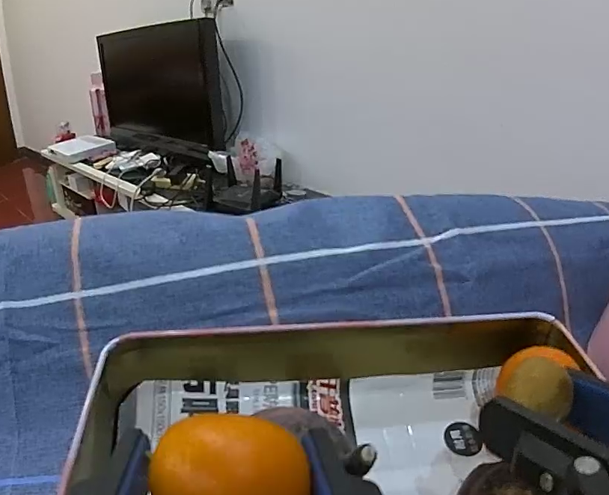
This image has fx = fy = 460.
I'd like the distance from the camera to pixel column 191, row 483. Measure in feet. Number only.

0.3

How long would a straight line from pixel column 53, row 36 to pixel column 7, row 117 be? Measure in feet. Number only.

5.0

I wonder if pixel column 7, row 117 is further away from the camera than pixel column 53, row 36. Write 1 for yes and 0 for no.

1

What's the distance from my viewpoint to pixel column 63, row 44? Measure in feet. Number only.

7.8

Work out how far pixel column 63, row 44 is from pixel column 191, row 483. Measure in feet. Number only.

9.9

What is the depth value of pixel column 319, row 10? Measure in feet. Number only.

3.9

